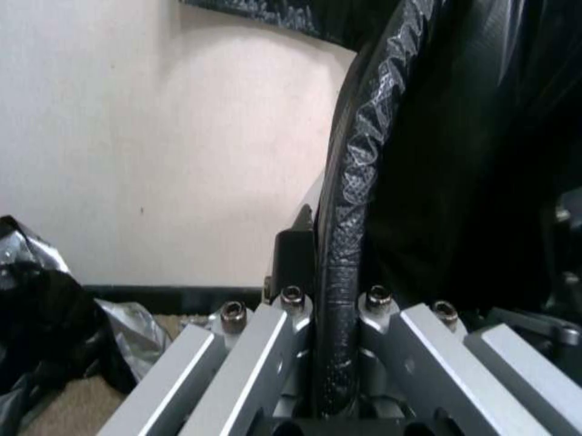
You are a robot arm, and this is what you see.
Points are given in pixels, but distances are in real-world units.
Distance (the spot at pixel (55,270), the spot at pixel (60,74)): 7 inches.
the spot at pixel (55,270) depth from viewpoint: 13 inches.
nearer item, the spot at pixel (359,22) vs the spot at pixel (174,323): The spot at pixel (359,22).
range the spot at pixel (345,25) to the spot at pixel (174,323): 18 inches.
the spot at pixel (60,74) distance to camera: 14 inches.
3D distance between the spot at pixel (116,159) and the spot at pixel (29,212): 6 inches.
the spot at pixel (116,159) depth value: 16 inches.
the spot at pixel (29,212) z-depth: 16 inches.
